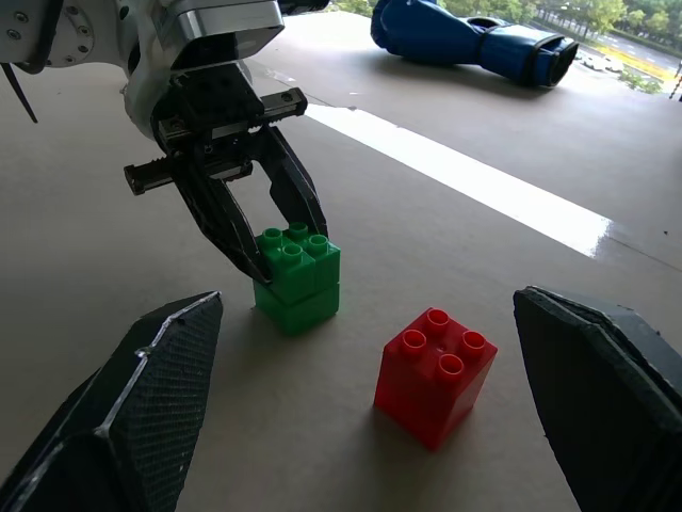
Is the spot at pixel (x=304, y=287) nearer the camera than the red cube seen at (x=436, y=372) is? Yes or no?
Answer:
no
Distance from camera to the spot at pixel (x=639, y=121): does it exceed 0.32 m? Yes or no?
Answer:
yes
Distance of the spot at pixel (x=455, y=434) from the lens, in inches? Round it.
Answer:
7 in
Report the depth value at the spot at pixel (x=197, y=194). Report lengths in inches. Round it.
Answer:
8 in
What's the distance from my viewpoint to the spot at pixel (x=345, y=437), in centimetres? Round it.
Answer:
16 cm
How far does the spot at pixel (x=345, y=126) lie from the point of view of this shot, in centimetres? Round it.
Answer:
41 cm
